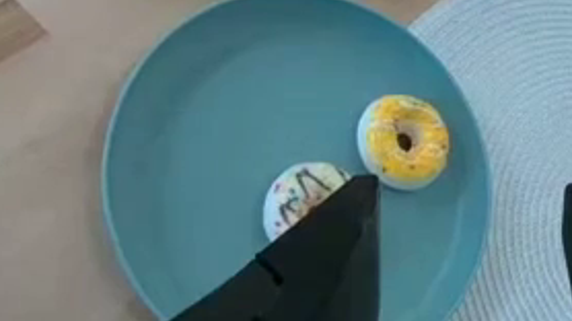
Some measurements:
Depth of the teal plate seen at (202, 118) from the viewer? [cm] 32.4 centimeters
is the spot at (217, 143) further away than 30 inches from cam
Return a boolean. False
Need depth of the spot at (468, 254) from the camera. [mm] 334 millimeters
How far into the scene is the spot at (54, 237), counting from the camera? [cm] 30.7 centimeters
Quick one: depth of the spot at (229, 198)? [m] 0.321 meters
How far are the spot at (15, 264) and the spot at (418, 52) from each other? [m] 0.209 meters
